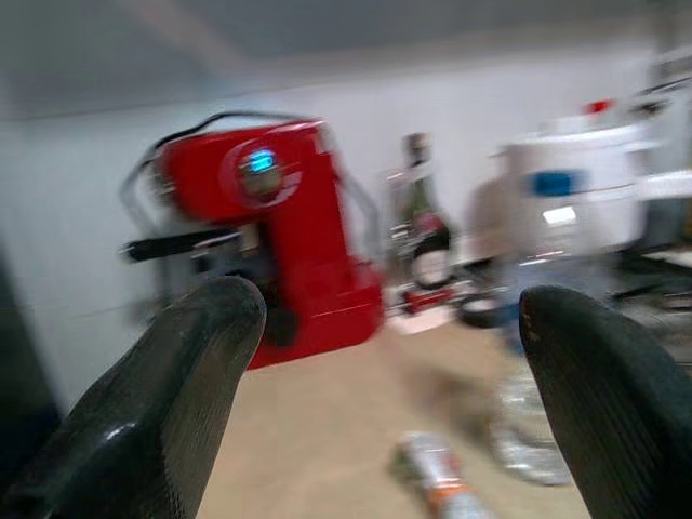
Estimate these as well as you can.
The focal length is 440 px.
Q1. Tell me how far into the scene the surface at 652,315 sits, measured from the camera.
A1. Approximately 48.8 cm

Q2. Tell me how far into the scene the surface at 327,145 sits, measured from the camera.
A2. Approximately 51.4 cm

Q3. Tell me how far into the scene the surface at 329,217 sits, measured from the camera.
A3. Approximately 52.8 cm

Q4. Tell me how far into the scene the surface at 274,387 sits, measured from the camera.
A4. Approximately 48.4 cm

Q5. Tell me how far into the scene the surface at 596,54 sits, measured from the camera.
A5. Approximately 85.1 cm

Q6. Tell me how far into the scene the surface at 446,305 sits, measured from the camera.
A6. Approximately 62.1 cm

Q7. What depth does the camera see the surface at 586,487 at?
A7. Approximately 7.4 cm

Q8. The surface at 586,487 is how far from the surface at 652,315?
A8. Approximately 51.2 cm

